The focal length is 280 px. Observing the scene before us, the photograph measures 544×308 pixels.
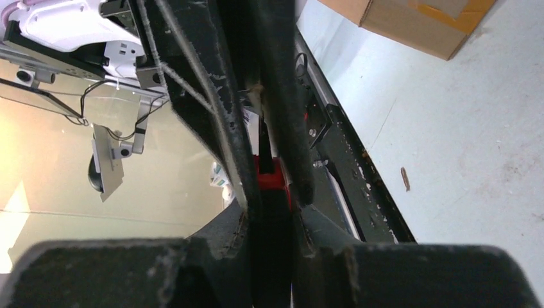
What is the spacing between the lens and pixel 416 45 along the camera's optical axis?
0.263 m

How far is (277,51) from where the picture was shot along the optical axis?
0.296 feet

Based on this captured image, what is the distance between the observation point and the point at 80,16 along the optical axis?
273 millimetres

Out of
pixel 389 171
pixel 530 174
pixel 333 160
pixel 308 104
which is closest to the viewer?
pixel 530 174

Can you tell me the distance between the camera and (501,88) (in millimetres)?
231

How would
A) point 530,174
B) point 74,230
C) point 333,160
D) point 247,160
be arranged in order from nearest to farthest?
1. point 247,160
2. point 530,174
3. point 333,160
4. point 74,230

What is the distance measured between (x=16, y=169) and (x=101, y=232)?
1.663 ft

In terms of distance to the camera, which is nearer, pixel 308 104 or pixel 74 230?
pixel 308 104

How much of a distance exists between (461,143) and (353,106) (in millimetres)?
175

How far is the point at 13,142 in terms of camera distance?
127.9 cm

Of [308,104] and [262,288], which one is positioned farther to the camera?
[308,104]

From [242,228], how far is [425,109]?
27.8 cm

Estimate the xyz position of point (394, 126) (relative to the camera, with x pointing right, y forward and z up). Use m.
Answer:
(0.144, 0.330, 0.033)

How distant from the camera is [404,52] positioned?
1.106 feet

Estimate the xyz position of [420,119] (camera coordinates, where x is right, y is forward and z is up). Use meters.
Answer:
(0.159, 0.299, 0.039)

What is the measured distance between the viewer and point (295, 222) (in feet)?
0.317

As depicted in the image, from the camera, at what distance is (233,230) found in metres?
0.087

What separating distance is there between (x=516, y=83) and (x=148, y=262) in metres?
0.292

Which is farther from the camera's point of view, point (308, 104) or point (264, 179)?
point (308, 104)

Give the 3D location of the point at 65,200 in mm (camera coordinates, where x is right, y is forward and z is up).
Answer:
(-1090, 1427, -241)

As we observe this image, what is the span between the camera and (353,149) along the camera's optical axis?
1.288 ft

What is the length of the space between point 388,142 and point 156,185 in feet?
4.660

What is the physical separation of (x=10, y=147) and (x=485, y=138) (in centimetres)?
176.8
